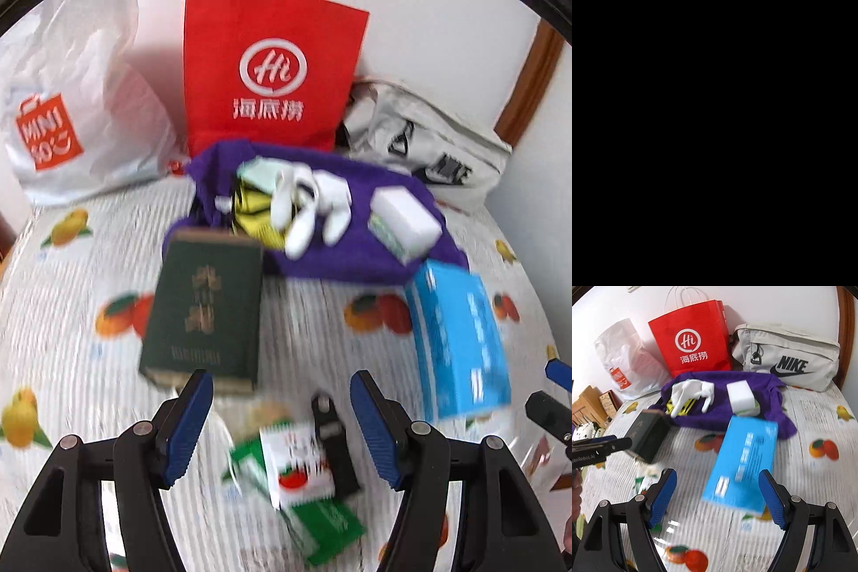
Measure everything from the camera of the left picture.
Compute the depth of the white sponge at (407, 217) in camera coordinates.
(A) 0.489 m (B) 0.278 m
B

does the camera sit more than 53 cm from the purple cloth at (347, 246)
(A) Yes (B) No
B

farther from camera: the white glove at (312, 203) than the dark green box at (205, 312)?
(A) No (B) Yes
B

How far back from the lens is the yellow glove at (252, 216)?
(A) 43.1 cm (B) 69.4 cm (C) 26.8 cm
C

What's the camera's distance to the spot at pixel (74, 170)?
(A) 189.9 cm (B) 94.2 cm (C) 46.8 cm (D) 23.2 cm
D

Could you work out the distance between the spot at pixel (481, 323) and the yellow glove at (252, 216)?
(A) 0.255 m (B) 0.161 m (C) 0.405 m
A

